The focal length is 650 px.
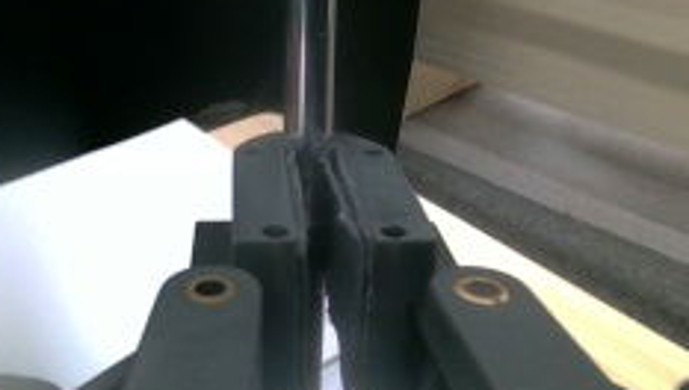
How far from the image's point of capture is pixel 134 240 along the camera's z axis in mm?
449

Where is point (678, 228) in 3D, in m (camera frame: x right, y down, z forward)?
(0.741, 0.072, 1.574)

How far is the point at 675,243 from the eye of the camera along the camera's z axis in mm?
1530

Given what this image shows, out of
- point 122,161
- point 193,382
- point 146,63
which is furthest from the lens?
point 146,63

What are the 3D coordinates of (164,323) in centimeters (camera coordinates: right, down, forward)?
(-1.8, 1.3, 6.3)

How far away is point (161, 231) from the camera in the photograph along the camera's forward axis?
1.504 feet

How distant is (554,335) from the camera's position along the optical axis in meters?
0.07

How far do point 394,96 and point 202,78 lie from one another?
1.696 ft

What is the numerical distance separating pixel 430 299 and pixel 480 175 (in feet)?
5.64

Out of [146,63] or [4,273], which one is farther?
[146,63]

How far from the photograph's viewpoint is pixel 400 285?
0.255 feet

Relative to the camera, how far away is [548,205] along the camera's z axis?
1647 mm

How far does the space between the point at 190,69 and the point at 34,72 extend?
0.24m

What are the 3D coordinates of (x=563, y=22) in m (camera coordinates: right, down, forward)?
(0.462, -0.373, 1.433)

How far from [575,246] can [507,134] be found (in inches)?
19.55

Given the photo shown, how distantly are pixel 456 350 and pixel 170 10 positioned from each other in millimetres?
901

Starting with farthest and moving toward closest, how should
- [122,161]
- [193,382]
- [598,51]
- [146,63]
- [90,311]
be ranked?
1. [598,51]
2. [146,63]
3. [122,161]
4. [90,311]
5. [193,382]

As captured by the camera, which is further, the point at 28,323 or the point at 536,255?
the point at 536,255

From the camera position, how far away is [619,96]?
1.42m

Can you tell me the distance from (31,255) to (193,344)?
0.43 metres

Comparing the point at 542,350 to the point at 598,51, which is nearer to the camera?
the point at 542,350

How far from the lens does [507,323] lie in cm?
6.7

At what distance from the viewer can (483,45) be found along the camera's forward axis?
1.60 meters
